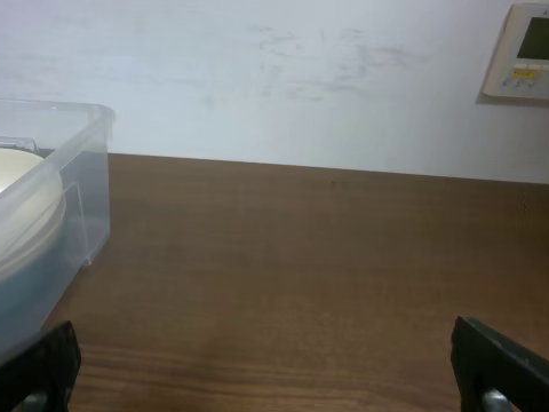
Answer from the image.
Compute the lateral displacement of the container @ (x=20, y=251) from the center of the fingertips. Tell me briefly.
For the container: 16.3 cm to the left.
Teleop check — nudging the hand 28 cm forward, would it still be short of the container? Answer yes or no.
No
